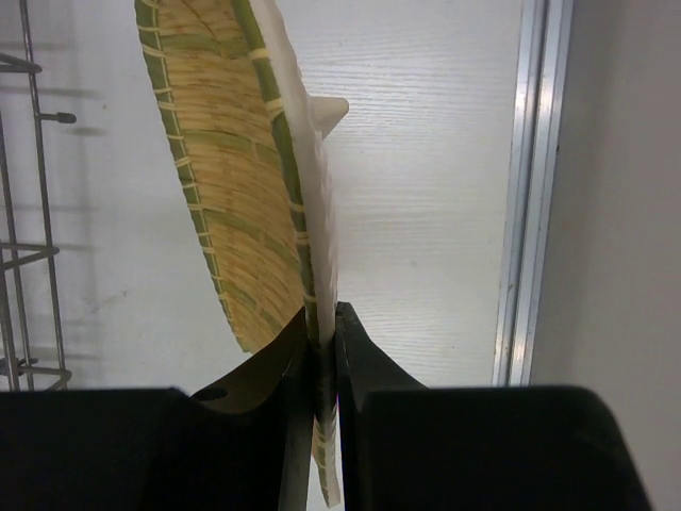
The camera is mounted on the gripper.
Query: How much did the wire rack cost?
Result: Can't tell from a photo.
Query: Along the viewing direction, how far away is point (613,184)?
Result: around 26.5 centimeters
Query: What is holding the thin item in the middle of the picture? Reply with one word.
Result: Gripper
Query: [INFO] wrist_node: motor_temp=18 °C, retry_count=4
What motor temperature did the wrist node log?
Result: The wrist node logged a motor temperature of 18 °C.
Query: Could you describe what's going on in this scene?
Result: Two dark gripper fingers are pinching a thin, woven, straw-coloured item with green edging, seen nearly edge-on. Behind it is a pale surface, with part of a wire rack on the left. A shiny metal strip runs along the right, next to a plain greyish area.
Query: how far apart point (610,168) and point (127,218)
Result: around 33.4 centimeters
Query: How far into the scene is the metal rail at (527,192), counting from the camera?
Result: around 31.8 centimeters
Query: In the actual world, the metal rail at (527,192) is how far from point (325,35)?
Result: around 18.5 centimeters
